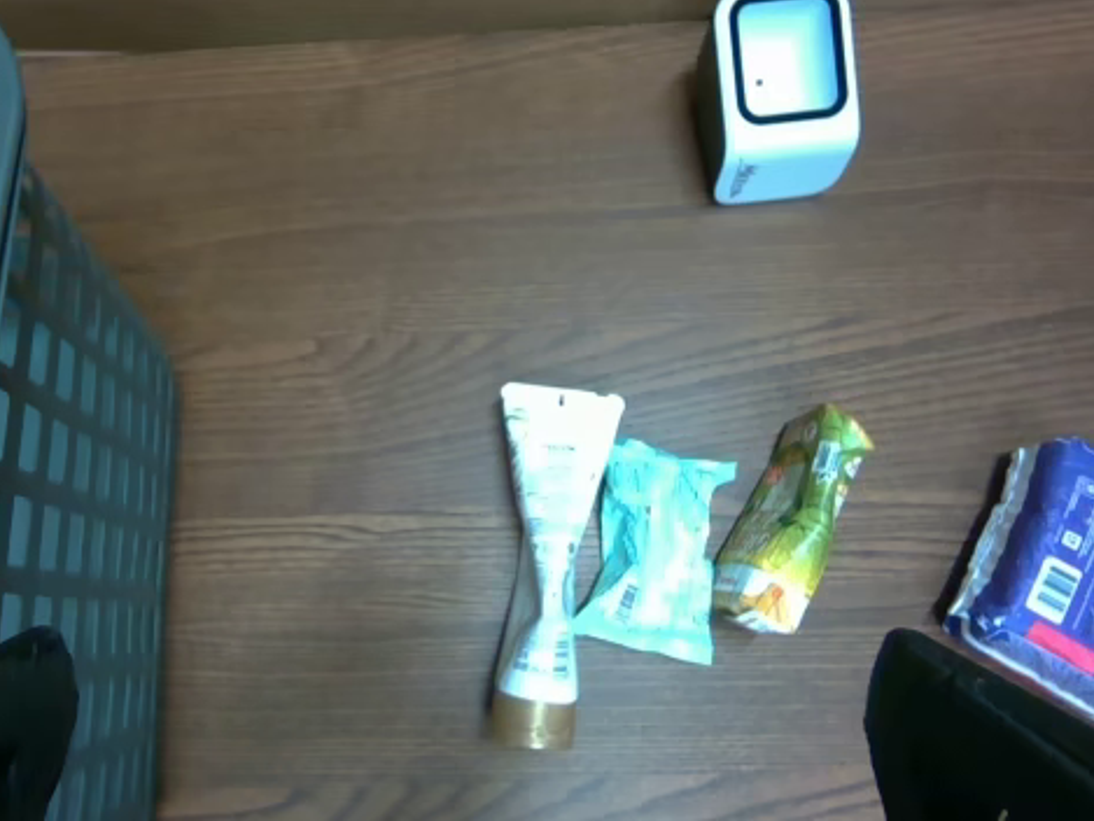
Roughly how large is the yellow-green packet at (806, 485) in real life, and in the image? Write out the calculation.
True span: about 13.7 cm
Edges: (742, 624), (841, 411)
Span in the image = sqrt((841 - 742)^2 + (624 - 411)^2) = 235 px
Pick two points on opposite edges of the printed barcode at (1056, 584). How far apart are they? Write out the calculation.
True span: about 3.3 cm
Edges: (1042, 614), (1068, 562)
Span in the image = sqrt((1068 - 1042)^2 + (614 - 562)^2) = 58 px
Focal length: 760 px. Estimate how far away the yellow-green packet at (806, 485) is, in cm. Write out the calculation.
Depth = focal length * true span / span in the image = 760 * 13.7 / 235 = 44.3 cm
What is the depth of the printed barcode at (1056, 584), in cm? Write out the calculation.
Depth = focal length * true span / span in the image = 760 * 3.3 / 58 = 43.2 cm
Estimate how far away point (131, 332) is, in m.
0.414
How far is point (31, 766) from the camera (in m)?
0.087
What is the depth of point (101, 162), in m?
0.578
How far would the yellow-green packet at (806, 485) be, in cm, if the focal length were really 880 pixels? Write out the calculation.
Depth = focal length * true span / span in the image = 880 * 13.7 / 235 = 51.3 cm
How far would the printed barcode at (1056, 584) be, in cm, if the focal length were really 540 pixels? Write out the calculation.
Depth = focal length * true span / span in the image = 540 * 3.3 / 58 = 30.7 cm
